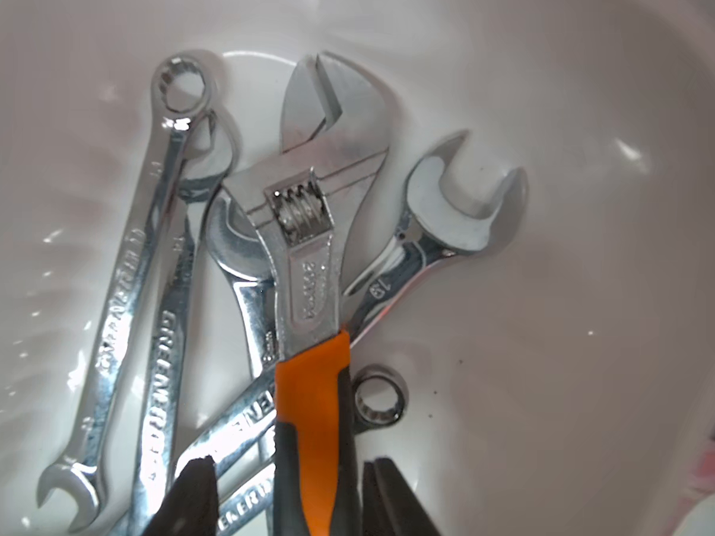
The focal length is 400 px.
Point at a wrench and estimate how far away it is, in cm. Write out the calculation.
Position in the image: (73, 474)
Endpoints: (70, 495), (187, 55)
Size in the image = √((187 − 70)² + (495 − 55)²) = 455 px
Physical size ≈ 16.1 cm
Depth = focal length × physical size ÷ size in the image = 400 × 16.1 ÷ 455 = 14.2 cm
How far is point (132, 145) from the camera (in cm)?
14.7
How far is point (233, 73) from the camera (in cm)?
14.2
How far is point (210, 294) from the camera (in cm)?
14.9
